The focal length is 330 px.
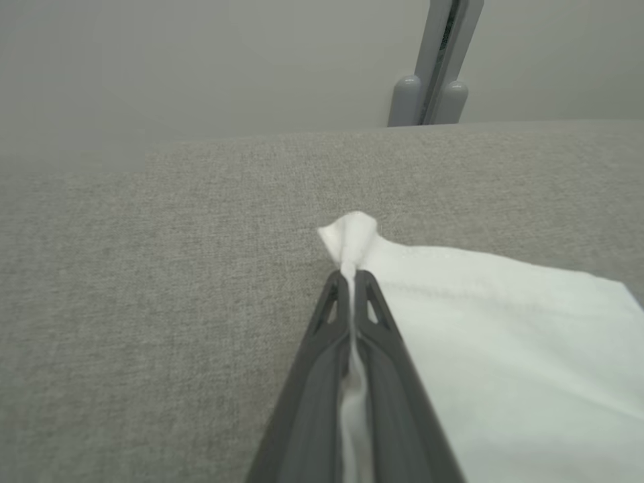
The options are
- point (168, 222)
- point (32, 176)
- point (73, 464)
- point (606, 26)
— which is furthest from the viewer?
point (606, 26)

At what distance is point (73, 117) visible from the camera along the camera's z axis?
0.477 meters

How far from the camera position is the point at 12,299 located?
121 mm

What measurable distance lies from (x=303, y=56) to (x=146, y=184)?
36.3cm

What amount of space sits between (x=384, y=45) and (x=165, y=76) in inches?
11.35

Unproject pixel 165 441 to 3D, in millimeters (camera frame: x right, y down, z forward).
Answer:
(-44, 56, 92)

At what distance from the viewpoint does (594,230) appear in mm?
144

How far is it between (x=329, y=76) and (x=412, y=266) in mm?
419

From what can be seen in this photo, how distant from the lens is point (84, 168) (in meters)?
0.170

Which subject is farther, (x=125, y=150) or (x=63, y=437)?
(x=125, y=150)

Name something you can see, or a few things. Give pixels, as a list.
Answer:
- white sleeve [359,241]
- garment [521,349]

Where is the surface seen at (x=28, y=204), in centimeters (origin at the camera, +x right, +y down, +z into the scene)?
(-12.7, -1.6, 15.3)

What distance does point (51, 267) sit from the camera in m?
0.129

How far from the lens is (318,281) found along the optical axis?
12.4 cm

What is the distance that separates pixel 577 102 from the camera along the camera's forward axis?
0.516m

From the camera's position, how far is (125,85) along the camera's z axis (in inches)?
17.74

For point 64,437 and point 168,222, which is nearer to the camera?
point 64,437

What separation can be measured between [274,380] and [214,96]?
465mm
